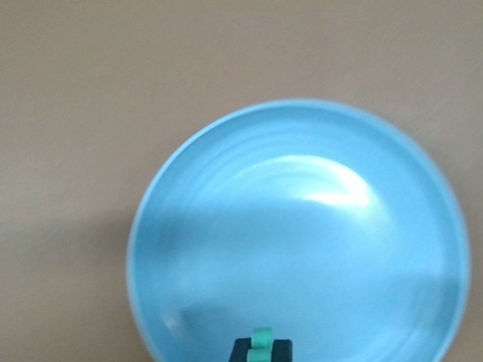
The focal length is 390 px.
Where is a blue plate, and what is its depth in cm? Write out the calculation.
Position in the image: (299, 219)
Endpoints: (130, 237), (467, 258)
Size in pixels = √((467 - 130)² + (258 - 237)²) = 338 px
Physical size ≈ 19.3 cm
Distance = focal length × physical size / size in pixels = 390 × 19.3 / 338 = 22.3 cm
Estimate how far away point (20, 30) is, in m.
0.24
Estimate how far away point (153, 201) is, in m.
0.23
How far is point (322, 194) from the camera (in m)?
0.24
